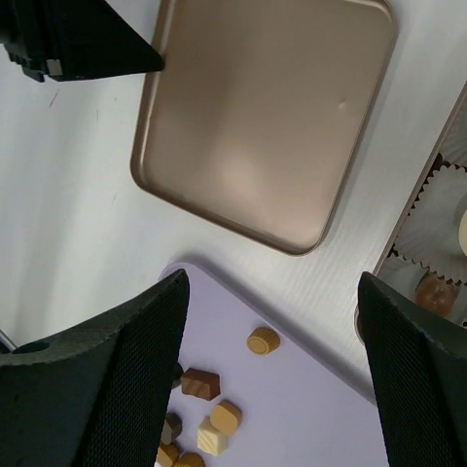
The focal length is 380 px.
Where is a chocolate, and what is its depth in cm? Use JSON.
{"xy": [437, 296], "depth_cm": 24.3}
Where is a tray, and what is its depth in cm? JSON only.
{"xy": [255, 109], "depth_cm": 29.5}
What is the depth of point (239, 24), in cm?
28.9
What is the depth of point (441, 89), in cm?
23.9
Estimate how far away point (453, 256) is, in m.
0.241
